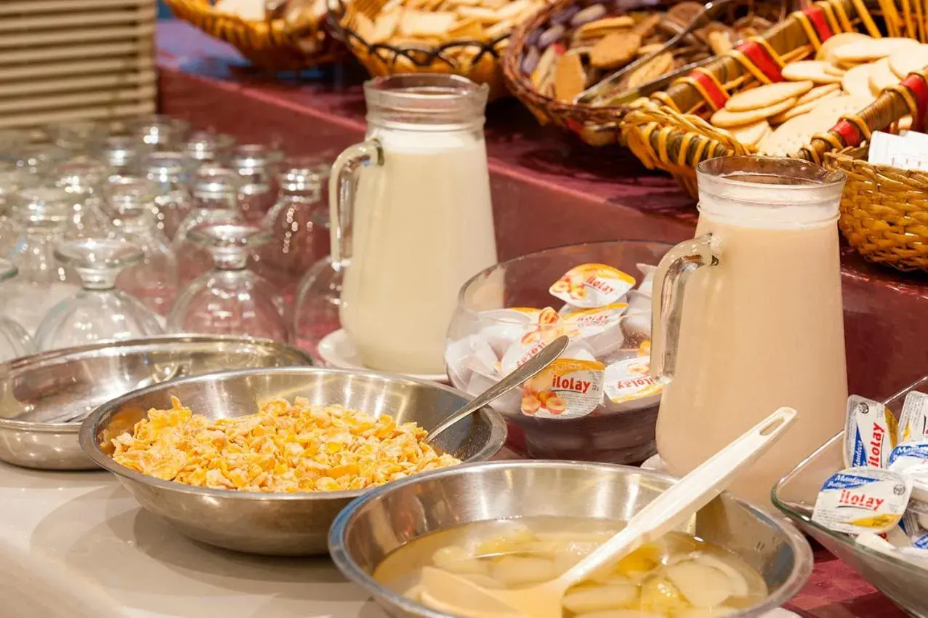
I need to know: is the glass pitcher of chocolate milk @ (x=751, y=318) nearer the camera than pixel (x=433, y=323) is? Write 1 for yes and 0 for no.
1

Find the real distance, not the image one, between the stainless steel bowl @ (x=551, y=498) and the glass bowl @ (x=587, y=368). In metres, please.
0.16 metres

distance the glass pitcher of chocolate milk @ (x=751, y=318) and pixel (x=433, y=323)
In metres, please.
0.37 metres

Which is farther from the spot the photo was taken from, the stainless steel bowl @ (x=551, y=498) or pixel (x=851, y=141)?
Pixel (x=851, y=141)

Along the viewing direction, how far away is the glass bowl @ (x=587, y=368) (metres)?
1.33 metres

